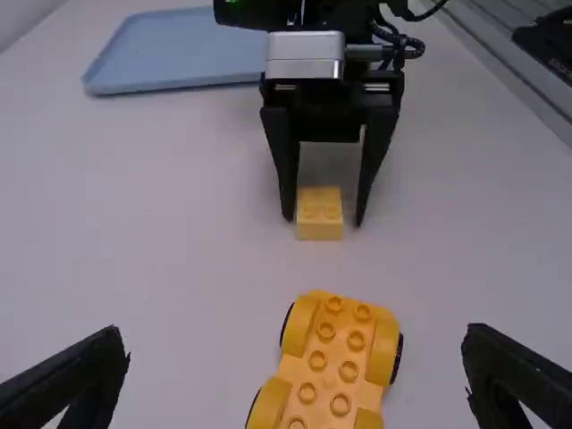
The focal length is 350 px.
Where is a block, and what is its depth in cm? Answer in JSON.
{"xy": [319, 215], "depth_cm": 24.8}
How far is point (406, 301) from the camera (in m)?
0.218
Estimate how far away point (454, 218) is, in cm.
26.3
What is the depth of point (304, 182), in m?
0.297
